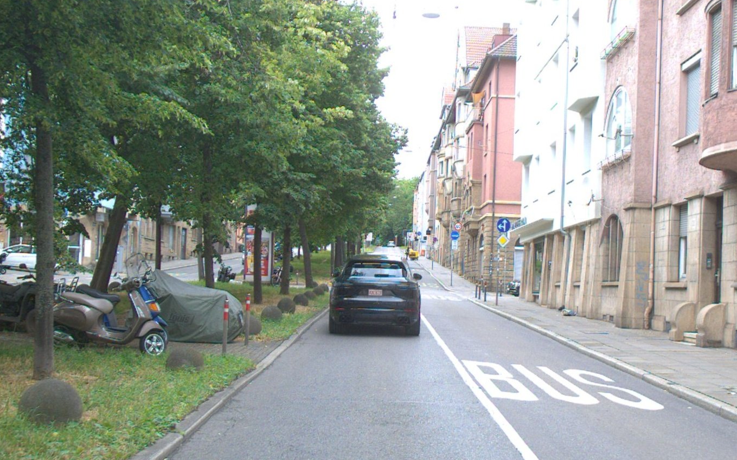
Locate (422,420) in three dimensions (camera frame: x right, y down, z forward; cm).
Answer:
(53, 180, 860)

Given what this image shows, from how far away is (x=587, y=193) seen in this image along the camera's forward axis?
26700mm

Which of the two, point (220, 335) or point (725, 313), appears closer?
point (220, 335)

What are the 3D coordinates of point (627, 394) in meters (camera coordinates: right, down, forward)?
(3.42, 2.07, 11.38)

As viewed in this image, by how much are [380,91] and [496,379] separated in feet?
50.9

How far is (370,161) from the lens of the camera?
105 feet

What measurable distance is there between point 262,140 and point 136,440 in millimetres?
9957

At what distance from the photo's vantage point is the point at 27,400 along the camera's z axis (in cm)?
742

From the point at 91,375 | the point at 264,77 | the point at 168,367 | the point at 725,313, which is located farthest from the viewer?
the point at 725,313

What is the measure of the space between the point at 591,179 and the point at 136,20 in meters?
20.8

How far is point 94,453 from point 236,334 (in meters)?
9.50

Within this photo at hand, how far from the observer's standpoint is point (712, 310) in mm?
17978

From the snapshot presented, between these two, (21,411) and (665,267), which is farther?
(665,267)

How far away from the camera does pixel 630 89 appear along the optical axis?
2424cm

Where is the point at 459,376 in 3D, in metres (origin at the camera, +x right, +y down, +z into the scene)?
(1.26, 1.95, 12.12)

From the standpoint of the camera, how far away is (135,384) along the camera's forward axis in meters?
9.44

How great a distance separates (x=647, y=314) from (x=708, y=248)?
3644 mm

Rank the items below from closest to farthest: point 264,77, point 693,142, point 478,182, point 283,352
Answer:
point 283,352 → point 264,77 → point 693,142 → point 478,182

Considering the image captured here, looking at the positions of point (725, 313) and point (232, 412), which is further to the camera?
point (725, 313)

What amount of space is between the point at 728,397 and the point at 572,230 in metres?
20.5

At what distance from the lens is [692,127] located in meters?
21.4

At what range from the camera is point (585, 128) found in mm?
28867

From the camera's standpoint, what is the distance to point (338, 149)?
2396 cm
